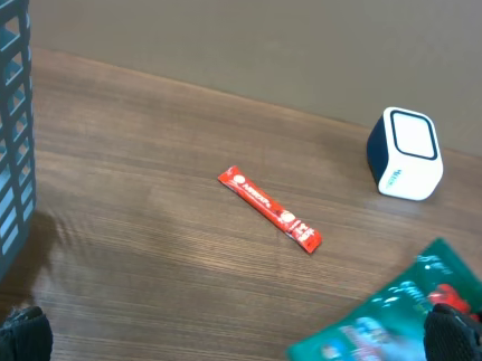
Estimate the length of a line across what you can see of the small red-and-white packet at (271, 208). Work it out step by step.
Real size ≈ 15.0 cm
Opposite edges: (226, 172), (317, 245)
Size in the image = √((317 − 226)² + (245 − 172)²) = 117 px
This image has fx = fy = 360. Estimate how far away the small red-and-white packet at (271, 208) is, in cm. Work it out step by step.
Distance = focal length × real size / size in the image = 360 × 15.0 / 117 = 46.2 cm
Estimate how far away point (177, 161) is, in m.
0.492
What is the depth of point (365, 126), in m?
0.684
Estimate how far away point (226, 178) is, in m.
0.480
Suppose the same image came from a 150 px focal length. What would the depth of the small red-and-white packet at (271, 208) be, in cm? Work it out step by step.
Distance = focal length × real size / size in the image = 150 × 15.0 / 117 = 19.2 cm
